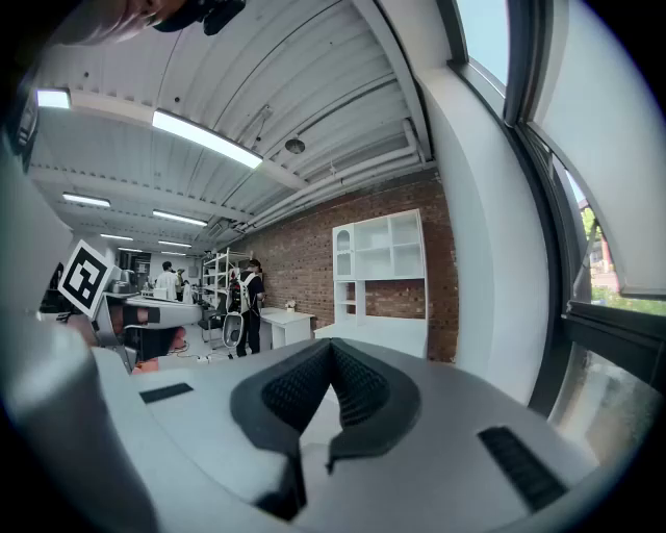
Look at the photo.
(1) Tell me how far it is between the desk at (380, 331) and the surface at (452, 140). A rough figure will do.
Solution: Around 5ft, point to point.
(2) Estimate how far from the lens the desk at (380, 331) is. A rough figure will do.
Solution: Its depth is about 5ft.
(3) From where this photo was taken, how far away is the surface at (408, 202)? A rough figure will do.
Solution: The depth is 5ft.
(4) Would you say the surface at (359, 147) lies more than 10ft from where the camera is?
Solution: No.
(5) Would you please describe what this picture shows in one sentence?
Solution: A wide-angle view past a gripper's dark fingers shows a bright indoor room with white furniture, a brick wall, large windows and a few people in the background.
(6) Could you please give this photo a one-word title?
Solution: Workspace
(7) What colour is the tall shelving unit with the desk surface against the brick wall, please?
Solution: White
